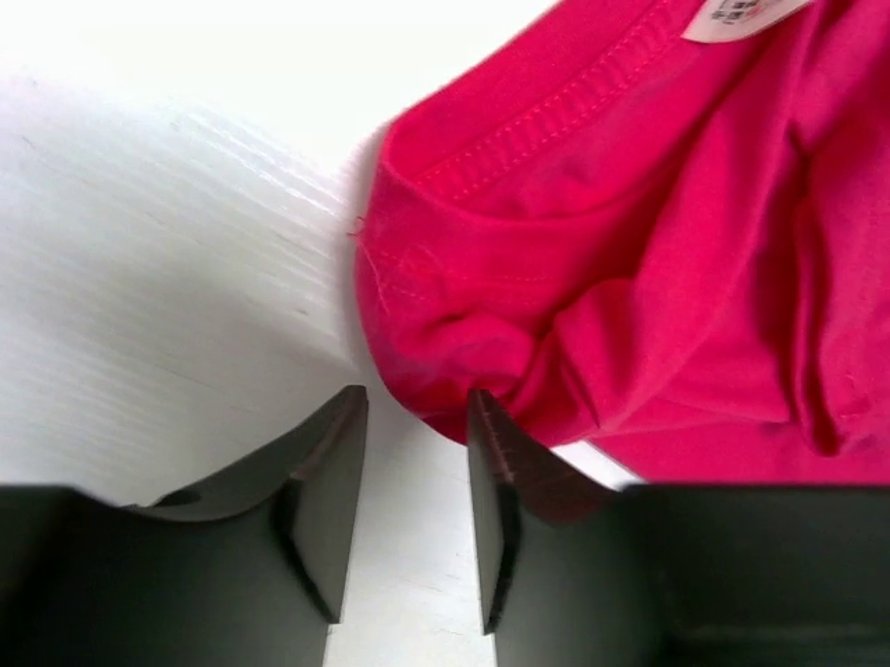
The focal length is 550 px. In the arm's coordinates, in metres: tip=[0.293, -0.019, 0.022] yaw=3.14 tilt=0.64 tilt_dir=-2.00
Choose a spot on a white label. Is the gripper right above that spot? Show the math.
White label: at (740, 27)
Going straight down, the gripper lands at: (409, 391)
Offset right in the image ~ 0.091 m
Offset up in the image ~ 0.096 m
Image right, in the arm's axes = (cos(yaw), sin(yaw)) = (cos(3.14), sin(3.14)) = (-1.000, 0.002)
Image up, in the arm's axes = (-sin(yaw), cos(yaw)) = (-0.002, -1.000)
Move = offset right * image right + offset up * image up = 0.091 * (-1.000, 0.002) + 0.096 * (-0.002, -1.000) = (-0.091, -0.096) m
Goal = tip + move = (0.293, -0.019) + (-0.091, -0.096) = (0.202, -0.115) m
Distance to move = sqrt((-0.091)**2 + (-0.096)**2) = 0.132 m
Lined up (within 0.02 m)? 0.132 >= 0.02, so no
